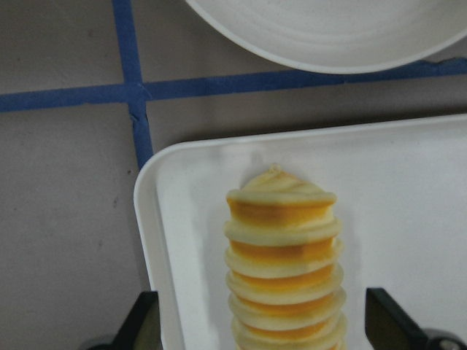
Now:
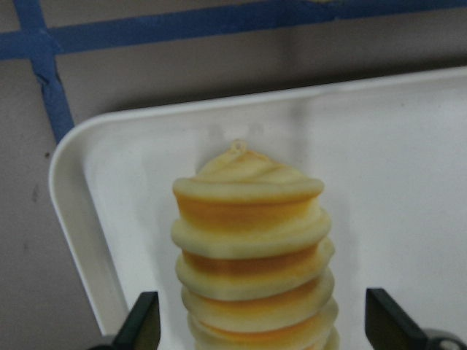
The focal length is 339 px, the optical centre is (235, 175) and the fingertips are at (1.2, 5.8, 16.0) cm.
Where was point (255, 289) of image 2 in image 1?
[287, 269]
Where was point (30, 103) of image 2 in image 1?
[122, 134]
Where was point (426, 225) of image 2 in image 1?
[413, 233]
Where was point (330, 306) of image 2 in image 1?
[341, 291]
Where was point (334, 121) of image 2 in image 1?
[343, 152]
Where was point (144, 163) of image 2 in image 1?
[201, 180]
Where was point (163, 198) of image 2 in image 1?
[213, 207]
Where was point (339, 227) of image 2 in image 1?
[347, 231]
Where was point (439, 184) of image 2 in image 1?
[421, 201]
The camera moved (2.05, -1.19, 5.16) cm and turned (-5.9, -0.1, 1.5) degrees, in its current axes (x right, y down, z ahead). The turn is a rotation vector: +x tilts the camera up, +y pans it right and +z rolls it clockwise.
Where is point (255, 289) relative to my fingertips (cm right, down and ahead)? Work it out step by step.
Same point in image 1: (287, 269)
Lens distortion: small
Corrected for the turn = (287, 269) rotated by (5.9, 0.1, -1.5) degrees = (288, 231)
Shift in y = 231 - 289 = -58 px
Pixels from centre = 231 - 175 = 56 px
Depth = (focal length * move down - pixels from centre * move ahead) / shift = (339 * (-1.19) - 56 * 5.16) / (-58) = (-403.41 - 288.96) / (-58) = -692.37 / (-58) = 11.9 cm
Right of the camera = (x - centre x) * depth / focal length = (255 - 235) * 11.9 / 339 = 0.7 cm
Down from the camera = (y - centre y) * depth / focal length = (289 - 175) * 11.9 / 339 = 4.0 cm
Offset = (right, down, depth) - fingertips = (0.7, 4.0, 11.9) - (1.2, 5.8, 16.0) = (-0.5, -1.8, -4.1) cm
If I closed now, would that point be between the fingertips? no
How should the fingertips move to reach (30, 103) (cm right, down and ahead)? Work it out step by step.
Same point in image 1: (122, 134)
Lens distortion: small
Corrected for the turn = (122, 134) rotated by (5.9, 0.1, -1.5) degrees = (119, 101)
Shift in x = 119 - 30 = 89 px
Pixels from centre = 119 - 235 = -116 px
Depth = (focal length * move right - pixels from centre * move ahead) / shift = (339 * 2.05 - (-116) * 5.16) / 89 = (694.95 - (-598.56)) / 89 = 1293.51 / 89 = 14.5 cm
Right of the camera = (x - centre x) * depth / focal length = (30 - 235) * 14.5 / 339 = -8.8 cm
Down from the camera = (y - centre y) * depth / focal length = (103 - 175) * 14.5 / 339 = -3.1 cm
Offset = (right, down, depth) - fingertips = (-8.8, -3.1, 14.5) - (1.2, 5.8, 16.0) = (-10.0, -8.9, -1.5) cm
If I closed now, would that point be between the fingertips? no
